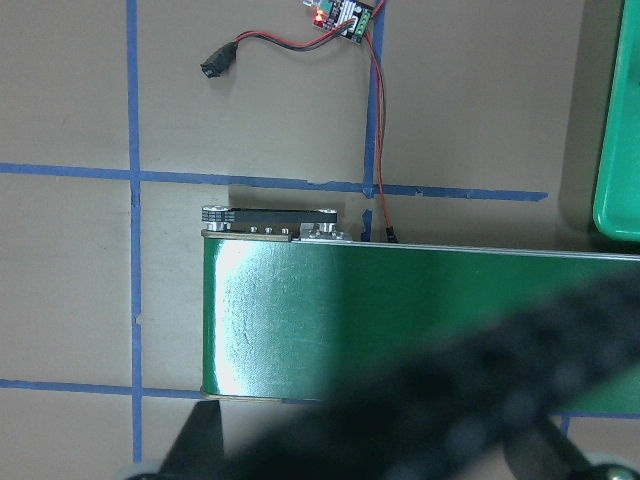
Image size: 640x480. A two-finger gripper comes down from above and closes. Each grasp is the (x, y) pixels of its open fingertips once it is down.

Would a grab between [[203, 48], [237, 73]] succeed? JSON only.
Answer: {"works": true}

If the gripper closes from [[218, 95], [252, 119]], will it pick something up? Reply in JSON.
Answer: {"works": false, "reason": "misses"}

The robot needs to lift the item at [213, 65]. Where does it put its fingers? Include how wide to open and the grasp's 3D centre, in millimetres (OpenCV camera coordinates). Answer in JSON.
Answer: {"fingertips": [[204, 46], [238, 73]], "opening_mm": 40, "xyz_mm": [-99, -178, 453]}

